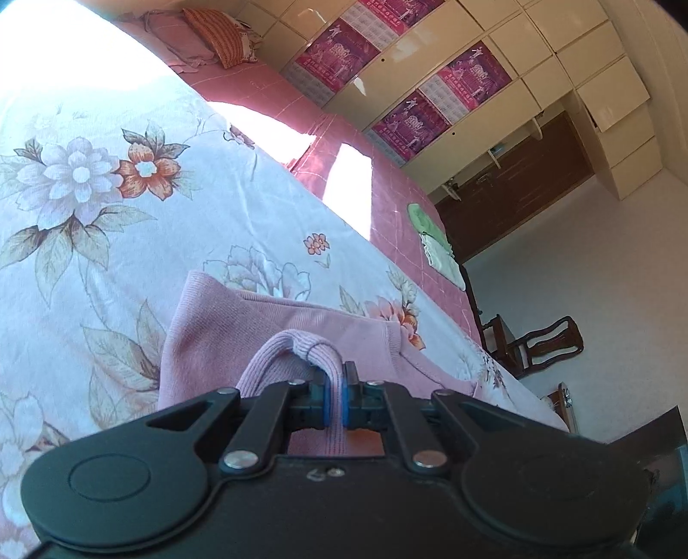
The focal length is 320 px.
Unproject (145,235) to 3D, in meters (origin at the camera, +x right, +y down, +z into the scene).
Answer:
(-0.122, -0.037, 0.177)

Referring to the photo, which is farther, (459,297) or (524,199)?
(524,199)

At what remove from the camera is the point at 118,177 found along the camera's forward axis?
0.573 ft

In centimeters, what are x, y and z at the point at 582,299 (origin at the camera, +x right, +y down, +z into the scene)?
(206.1, 5.5, 212.2)

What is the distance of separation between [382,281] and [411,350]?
0.08 m

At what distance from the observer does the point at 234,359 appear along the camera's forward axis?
18.2 centimetres

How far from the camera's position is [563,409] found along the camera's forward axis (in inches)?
62.06

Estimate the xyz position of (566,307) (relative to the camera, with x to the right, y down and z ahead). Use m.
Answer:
(1.955, 0.125, 2.235)

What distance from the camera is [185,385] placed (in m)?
0.15

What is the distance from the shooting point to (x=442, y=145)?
2.15 m

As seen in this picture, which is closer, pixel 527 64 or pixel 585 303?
pixel 527 64

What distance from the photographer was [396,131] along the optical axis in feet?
6.91

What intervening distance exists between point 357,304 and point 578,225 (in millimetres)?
3249

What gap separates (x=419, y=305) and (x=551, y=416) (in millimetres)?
611

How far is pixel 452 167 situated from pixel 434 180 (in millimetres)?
180

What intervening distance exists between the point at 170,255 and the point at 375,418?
160 millimetres

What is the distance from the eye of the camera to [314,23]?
5.118 feet

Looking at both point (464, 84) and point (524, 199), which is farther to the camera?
point (524, 199)

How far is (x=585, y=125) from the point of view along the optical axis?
1.86 m

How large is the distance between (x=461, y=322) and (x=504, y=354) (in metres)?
1.31

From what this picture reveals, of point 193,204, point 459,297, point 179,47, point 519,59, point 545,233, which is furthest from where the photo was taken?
point 545,233

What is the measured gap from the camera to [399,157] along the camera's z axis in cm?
224.3

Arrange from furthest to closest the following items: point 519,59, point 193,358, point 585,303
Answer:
point 585,303, point 519,59, point 193,358
